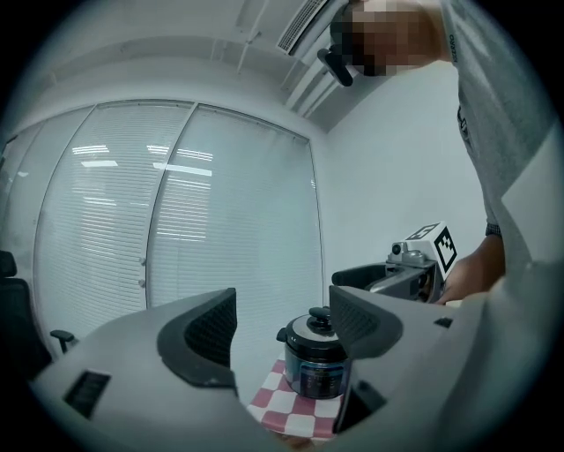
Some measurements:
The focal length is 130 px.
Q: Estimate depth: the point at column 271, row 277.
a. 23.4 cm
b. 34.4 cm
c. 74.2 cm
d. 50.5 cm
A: c
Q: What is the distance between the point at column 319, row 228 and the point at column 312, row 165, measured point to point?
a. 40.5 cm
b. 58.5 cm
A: b
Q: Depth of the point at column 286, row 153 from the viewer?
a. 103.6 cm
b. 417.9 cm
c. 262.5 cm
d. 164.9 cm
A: a
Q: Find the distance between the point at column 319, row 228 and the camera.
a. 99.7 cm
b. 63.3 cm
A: a
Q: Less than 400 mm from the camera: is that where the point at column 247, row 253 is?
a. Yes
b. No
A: b
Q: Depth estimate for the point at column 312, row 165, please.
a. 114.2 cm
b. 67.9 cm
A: a
